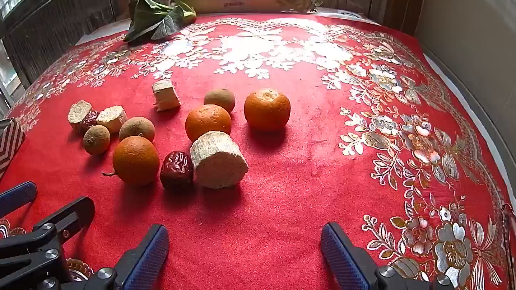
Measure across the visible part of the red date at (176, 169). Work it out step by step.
Physical size ≈ 2.4 cm
Endpoints: (176, 150), (176, 188)
Apparent size = 188 − 150 = 38 px
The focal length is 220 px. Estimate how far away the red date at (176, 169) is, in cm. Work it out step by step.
Distance = focal length × physical size / apparent size = 220 × 2.4 / 38 = 13.9 cm
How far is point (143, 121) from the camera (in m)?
0.15
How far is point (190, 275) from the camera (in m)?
0.11
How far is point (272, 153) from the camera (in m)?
0.15
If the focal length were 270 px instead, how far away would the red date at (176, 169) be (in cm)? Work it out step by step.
Distance = focal length × physical size / apparent size = 270 × 2.4 / 38 = 17.1 cm
